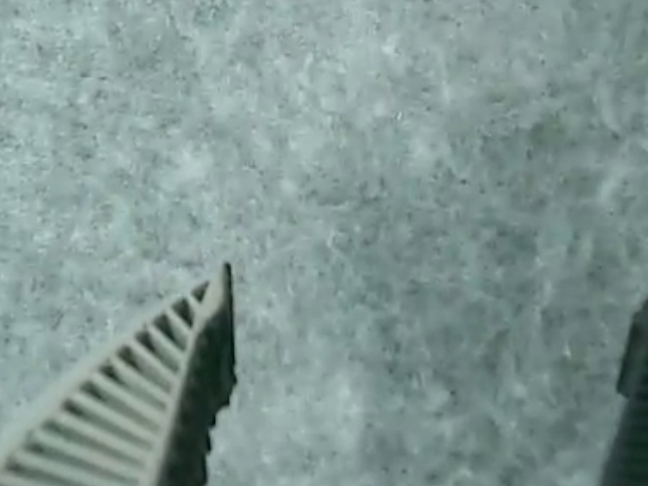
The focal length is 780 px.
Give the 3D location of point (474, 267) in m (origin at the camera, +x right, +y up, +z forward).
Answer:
(0.034, -0.005, 0.176)

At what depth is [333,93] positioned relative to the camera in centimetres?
17.7

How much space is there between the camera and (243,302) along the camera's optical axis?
0.576 ft

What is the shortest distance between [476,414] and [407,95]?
0.238 ft

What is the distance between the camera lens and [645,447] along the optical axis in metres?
0.098

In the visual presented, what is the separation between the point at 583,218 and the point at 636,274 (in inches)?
0.67

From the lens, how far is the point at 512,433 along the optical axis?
176 mm

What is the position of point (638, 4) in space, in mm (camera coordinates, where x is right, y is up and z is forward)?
(73, 55, 179)

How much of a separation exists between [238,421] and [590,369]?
7.8cm

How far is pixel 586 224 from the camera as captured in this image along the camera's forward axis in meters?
0.176

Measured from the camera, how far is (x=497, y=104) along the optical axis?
177mm

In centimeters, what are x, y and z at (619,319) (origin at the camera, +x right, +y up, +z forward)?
(6.5, -1.7, 17.6)

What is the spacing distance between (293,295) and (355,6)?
0.068 meters

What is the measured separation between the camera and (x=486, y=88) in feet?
0.582

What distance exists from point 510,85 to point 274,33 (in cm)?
5.5

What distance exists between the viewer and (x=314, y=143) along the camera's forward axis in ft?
0.579

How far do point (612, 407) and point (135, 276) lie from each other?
4.30 inches

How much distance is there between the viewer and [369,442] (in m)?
0.175
